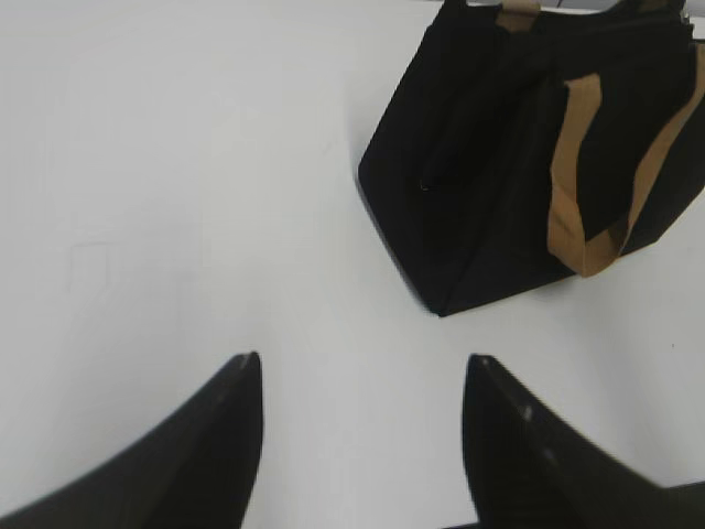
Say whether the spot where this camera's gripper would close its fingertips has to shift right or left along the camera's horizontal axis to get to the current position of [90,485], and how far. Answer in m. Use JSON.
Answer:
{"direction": "left", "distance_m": 0.036}

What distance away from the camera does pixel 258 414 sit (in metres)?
0.113

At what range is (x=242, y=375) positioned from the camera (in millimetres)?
102

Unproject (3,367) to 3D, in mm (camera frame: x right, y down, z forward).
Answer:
(-236, 80, 366)

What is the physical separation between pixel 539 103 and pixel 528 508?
26.7 cm

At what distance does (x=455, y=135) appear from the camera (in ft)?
1.171

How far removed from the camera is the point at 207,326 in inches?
15.87

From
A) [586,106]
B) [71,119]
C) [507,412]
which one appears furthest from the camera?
[71,119]

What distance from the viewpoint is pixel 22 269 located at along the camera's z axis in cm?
41.0

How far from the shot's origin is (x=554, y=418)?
0.092 metres

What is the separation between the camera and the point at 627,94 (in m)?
0.316

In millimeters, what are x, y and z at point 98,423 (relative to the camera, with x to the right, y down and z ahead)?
(-167, 114, 354)

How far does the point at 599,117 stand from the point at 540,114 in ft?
0.127

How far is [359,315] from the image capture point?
0.424m

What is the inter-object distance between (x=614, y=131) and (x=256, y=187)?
0.294 meters

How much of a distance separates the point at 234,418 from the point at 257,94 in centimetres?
51.3

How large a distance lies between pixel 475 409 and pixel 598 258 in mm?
328

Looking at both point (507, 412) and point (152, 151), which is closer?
point (507, 412)

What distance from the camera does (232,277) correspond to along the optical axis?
16.95 inches

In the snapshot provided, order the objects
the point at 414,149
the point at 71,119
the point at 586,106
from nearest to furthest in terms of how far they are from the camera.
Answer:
the point at 586,106 → the point at 414,149 → the point at 71,119

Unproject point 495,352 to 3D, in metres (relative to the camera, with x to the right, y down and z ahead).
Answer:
(0.108, 0.080, 0.421)

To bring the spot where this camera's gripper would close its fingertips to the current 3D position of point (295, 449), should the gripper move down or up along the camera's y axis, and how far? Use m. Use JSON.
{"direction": "down", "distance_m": 0.100}

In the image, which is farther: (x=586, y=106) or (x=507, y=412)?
(x=586, y=106)

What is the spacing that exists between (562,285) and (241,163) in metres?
0.306

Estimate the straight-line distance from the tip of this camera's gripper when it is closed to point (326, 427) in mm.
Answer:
267

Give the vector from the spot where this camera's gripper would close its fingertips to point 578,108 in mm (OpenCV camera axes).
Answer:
(125, -112, 190)
